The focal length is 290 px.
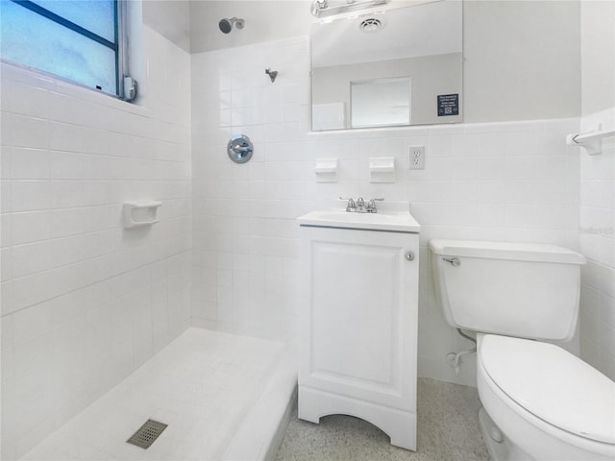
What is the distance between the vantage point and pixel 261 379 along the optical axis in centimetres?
149

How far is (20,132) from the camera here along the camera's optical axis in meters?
1.01

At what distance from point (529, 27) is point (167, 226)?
216cm

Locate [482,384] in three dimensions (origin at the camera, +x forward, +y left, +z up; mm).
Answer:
(979, -597, -525)

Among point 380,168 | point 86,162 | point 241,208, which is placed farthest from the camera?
point 241,208

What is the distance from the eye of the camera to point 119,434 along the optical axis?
1.15 metres

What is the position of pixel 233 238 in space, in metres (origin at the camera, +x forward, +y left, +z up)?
(1.88, 0.49, -0.05)

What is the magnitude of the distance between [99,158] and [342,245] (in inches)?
45.7

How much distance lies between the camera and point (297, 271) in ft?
5.79

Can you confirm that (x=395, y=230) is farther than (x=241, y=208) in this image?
No

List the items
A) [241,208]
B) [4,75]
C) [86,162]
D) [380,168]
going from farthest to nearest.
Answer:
[241,208]
[380,168]
[86,162]
[4,75]

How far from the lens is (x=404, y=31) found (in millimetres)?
1512

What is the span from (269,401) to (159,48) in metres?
1.96

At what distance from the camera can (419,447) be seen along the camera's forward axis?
46.3 inches

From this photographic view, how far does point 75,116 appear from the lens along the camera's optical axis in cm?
119

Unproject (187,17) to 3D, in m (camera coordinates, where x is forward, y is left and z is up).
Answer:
(1.85, 0.77, 1.37)

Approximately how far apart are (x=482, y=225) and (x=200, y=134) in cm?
176

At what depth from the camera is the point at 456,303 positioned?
1276mm

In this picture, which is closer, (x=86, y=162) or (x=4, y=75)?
(x=4, y=75)

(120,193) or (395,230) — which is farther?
(120,193)

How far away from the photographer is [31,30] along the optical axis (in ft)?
3.71

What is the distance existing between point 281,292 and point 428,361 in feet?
3.02

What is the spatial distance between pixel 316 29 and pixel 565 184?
4.96ft
